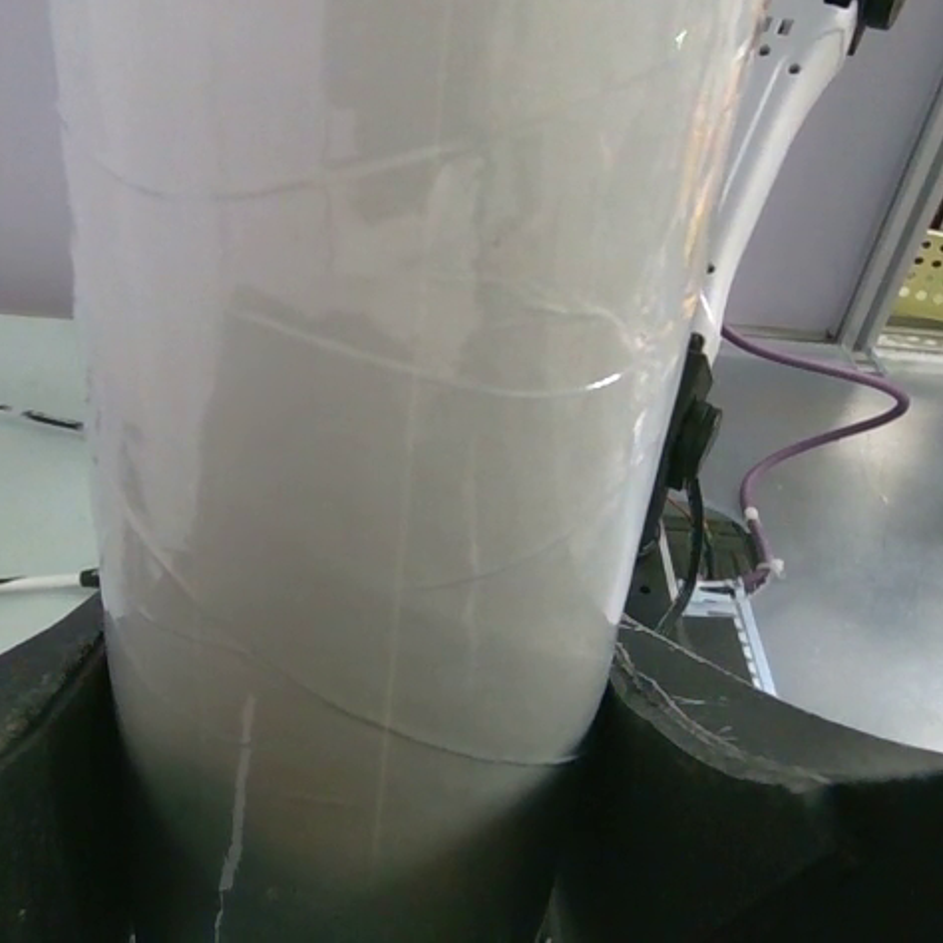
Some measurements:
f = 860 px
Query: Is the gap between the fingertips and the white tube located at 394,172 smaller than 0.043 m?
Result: no
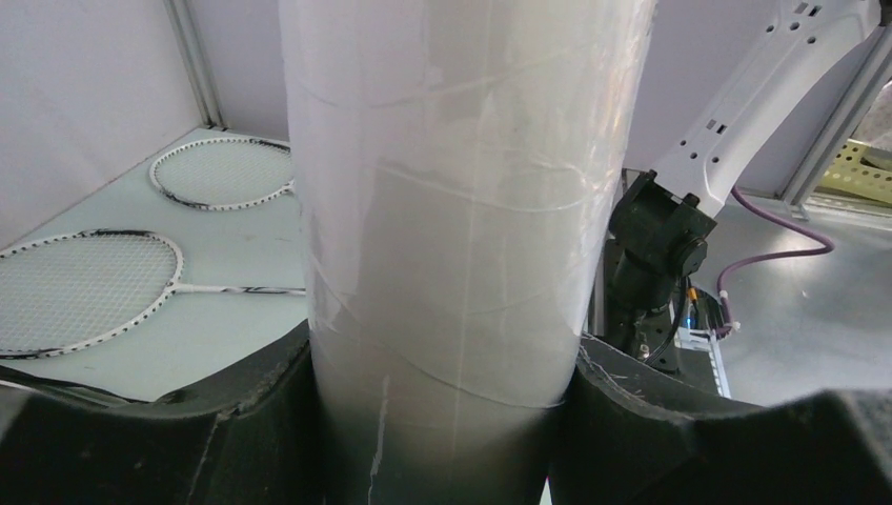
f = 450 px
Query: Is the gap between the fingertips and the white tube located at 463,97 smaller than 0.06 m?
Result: no
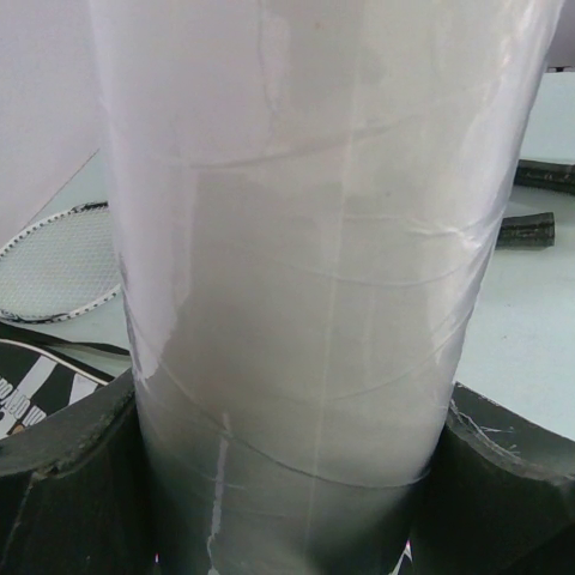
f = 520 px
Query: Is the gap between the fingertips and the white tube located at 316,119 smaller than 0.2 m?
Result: yes
